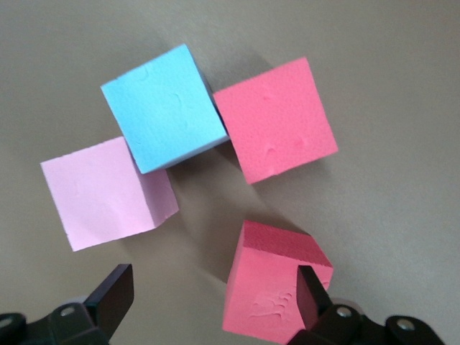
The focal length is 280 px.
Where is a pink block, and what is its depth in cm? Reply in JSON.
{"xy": [108, 192], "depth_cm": 17.9}
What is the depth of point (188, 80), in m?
0.167
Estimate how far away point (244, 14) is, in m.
0.218
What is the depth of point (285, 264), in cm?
17.9
